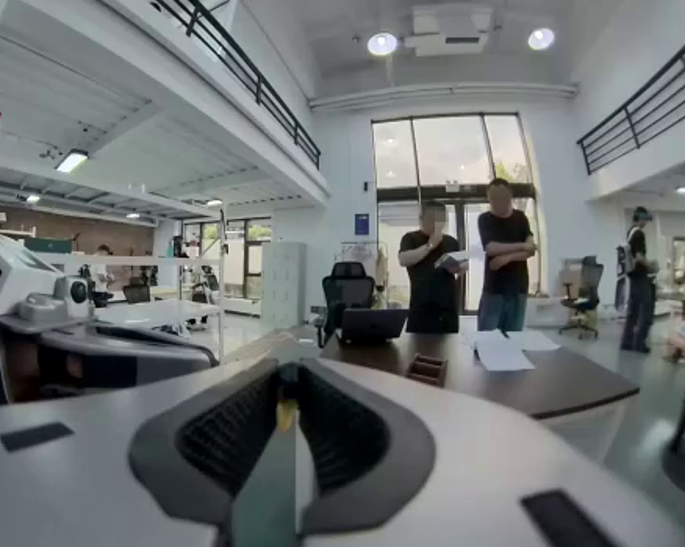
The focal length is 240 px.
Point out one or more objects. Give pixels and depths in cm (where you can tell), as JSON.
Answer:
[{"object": "knife", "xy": [268, 496]}, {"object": "box", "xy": [427, 369], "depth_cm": 71.1}]

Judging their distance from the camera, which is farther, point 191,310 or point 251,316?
point 251,316

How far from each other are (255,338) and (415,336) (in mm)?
3023

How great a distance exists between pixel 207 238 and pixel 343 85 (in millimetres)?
4930

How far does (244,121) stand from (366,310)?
2.14 metres

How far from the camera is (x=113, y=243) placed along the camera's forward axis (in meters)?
4.05

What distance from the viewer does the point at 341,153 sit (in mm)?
4456

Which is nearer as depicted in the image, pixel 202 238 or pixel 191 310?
pixel 191 310

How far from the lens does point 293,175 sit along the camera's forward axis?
303.7 centimetres

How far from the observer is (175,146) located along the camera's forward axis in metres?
2.06

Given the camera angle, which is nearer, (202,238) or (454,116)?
(454,116)

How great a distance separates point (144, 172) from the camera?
99.97 inches

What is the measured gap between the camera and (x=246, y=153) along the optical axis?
2214mm

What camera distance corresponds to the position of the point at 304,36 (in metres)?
3.09

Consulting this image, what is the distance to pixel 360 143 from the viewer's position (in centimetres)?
440.3

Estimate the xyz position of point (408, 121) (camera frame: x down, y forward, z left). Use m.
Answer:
(-3.174, 4.464, -1.549)

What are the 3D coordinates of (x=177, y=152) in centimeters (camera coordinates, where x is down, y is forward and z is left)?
(-148.2, 221.3, 200.8)

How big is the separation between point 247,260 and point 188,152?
322.2 cm
